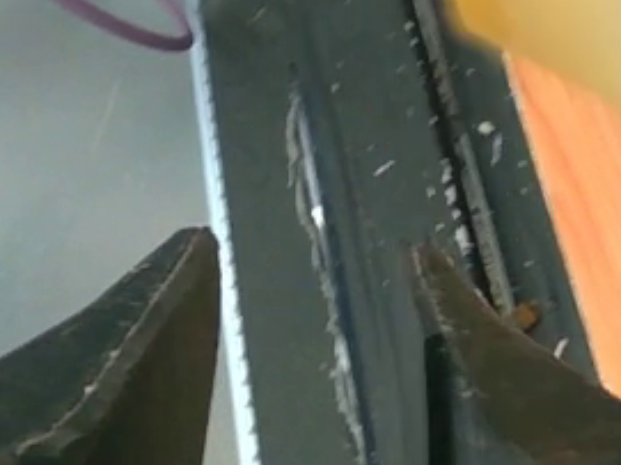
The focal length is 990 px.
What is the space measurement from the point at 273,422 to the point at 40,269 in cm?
21.6

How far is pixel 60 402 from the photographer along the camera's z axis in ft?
0.281

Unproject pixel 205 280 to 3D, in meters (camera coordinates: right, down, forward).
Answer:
(-0.015, 0.007, 0.145)

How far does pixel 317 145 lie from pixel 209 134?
0.074 meters

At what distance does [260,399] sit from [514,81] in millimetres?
166

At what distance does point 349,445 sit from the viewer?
37.2 centimetres

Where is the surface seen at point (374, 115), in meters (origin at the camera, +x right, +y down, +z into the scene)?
(0.027, -0.049, 0.403)

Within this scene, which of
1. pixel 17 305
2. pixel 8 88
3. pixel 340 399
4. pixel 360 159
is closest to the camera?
pixel 340 399

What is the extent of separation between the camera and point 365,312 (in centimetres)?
38.4

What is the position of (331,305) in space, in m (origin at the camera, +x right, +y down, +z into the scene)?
(0.008, 0.028, 0.392)

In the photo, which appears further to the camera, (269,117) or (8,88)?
(8,88)

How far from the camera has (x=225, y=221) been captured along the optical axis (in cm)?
45.3

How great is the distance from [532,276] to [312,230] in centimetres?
10.3

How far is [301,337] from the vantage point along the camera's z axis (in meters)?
0.402

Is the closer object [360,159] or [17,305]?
[360,159]

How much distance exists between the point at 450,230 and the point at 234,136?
0.448ft

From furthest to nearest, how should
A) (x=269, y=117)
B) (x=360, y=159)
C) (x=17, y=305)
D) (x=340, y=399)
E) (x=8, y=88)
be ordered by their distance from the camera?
(x=8, y=88) → (x=17, y=305) → (x=269, y=117) → (x=360, y=159) → (x=340, y=399)

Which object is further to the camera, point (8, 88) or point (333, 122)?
point (8, 88)

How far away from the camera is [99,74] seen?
0.561m

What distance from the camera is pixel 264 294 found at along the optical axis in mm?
423

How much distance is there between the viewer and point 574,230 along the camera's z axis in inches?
12.81

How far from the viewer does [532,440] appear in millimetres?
73

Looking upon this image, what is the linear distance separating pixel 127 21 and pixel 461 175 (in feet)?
0.857
